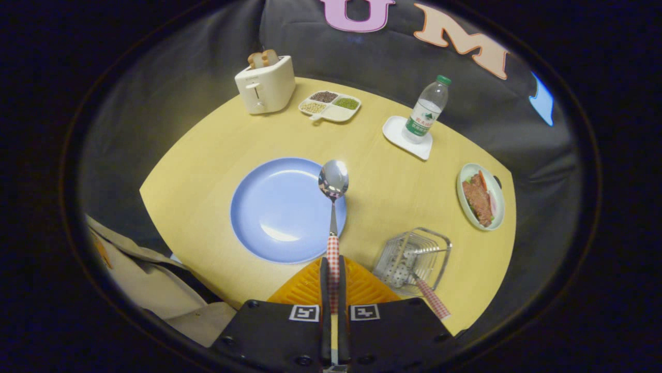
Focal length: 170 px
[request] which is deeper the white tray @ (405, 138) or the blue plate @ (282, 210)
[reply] white tray
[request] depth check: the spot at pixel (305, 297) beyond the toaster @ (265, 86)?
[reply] No.
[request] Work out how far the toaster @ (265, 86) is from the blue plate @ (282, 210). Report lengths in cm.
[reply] 34.5
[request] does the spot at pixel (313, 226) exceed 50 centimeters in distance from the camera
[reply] No.
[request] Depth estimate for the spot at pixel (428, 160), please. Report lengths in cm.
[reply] 36.3
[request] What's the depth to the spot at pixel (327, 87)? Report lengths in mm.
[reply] 486
